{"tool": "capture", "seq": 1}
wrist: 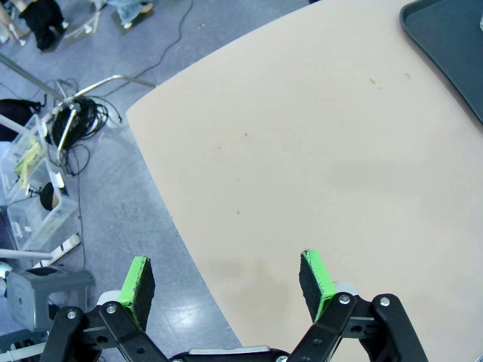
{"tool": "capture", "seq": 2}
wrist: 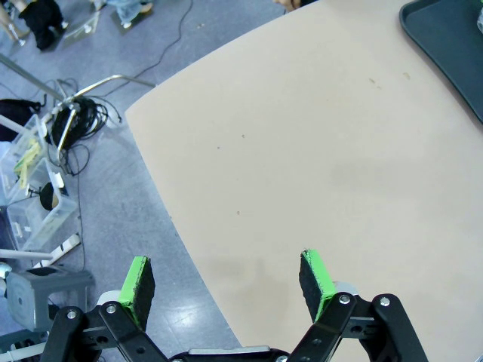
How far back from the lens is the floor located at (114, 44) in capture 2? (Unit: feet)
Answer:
Around 5.4 ft.
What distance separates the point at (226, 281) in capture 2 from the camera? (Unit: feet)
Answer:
Its depth is about 1.0 ft.
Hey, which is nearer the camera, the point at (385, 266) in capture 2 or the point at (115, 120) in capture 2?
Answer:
The point at (385, 266) in capture 2 is nearer.
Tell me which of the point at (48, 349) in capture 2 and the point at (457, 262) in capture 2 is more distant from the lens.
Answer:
The point at (457, 262) in capture 2, it's more distant.
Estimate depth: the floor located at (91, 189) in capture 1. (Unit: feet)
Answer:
That's 4.8 ft.
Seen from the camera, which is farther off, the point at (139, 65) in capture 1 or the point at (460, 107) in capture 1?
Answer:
The point at (139, 65) in capture 1 is the more distant one.
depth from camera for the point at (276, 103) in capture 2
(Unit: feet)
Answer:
It's roughly 1.1 ft from the lens.
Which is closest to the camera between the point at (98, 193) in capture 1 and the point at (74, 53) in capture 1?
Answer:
The point at (98, 193) in capture 1 is the nearer one.
